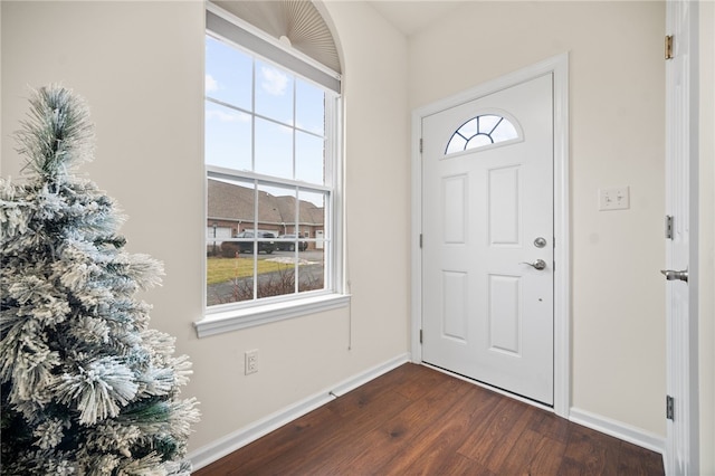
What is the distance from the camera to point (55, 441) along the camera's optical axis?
1.88 ft

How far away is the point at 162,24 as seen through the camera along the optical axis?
129cm

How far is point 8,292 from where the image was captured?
0.57 m

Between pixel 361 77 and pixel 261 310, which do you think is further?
pixel 361 77

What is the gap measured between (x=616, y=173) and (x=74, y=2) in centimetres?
254

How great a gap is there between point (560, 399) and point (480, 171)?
1512 millimetres

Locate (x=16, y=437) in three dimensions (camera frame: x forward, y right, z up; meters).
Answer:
(0.59, -0.67, -0.39)

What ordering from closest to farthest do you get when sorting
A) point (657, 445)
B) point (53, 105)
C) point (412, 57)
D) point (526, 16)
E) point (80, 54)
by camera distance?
point (53, 105), point (80, 54), point (657, 445), point (526, 16), point (412, 57)

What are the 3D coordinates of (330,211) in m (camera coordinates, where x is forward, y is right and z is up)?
(2.06, -0.19, 0.18)

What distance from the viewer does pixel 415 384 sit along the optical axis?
2.14 m

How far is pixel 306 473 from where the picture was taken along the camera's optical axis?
4.41 feet

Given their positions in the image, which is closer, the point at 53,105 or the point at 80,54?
the point at 53,105

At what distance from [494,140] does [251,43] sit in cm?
164

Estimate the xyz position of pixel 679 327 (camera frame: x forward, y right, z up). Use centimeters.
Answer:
(105, 113, -32)

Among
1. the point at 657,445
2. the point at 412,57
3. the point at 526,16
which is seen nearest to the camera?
the point at 657,445

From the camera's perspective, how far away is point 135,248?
3.96ft

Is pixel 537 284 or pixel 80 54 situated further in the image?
pixel 537 284

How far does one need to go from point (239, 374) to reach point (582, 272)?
1968mm

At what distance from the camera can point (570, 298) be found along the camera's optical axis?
1752mm

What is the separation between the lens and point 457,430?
1.64 meters

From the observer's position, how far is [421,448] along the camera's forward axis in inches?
59.2

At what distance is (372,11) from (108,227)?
2.40 metres

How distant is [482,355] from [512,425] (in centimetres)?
50
